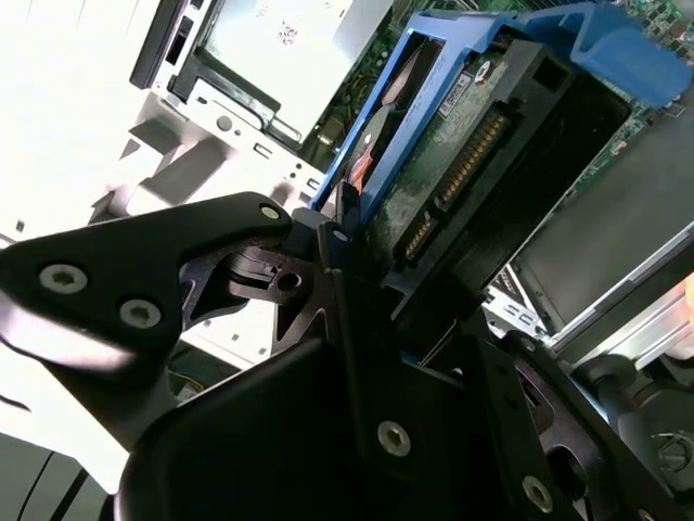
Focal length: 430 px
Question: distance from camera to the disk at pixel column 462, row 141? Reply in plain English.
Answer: The distance from the camera to the disk at pixel column 462, row 141 is 104 mm.

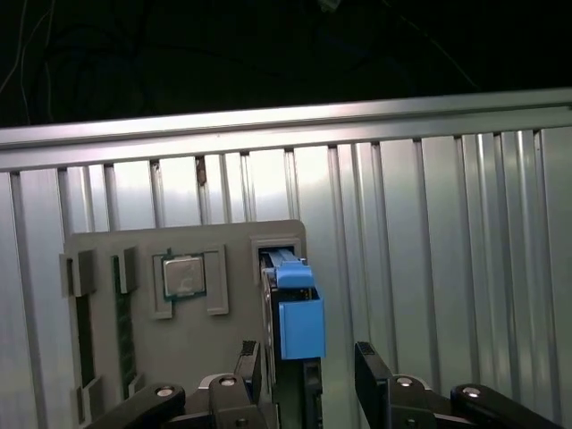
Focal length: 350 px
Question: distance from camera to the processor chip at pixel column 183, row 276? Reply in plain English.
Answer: The distance from the camera to the processor chip at pixel column 183, row 276 is 296 mm.

